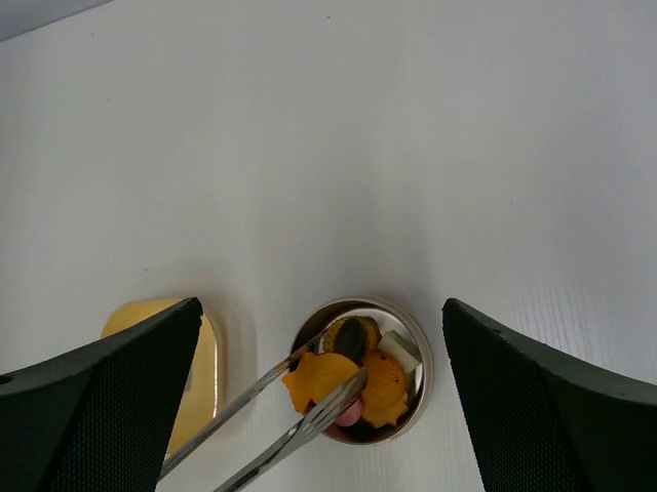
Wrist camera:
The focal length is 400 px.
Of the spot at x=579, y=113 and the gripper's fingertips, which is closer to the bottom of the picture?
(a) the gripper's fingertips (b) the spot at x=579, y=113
a
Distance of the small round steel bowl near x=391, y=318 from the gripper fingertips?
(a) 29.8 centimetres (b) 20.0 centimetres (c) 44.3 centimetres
b
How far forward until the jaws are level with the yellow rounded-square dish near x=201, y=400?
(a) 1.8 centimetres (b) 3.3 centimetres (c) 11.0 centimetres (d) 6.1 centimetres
d
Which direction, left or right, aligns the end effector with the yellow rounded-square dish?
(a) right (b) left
b
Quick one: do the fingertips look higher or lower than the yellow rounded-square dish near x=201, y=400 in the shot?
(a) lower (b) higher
b
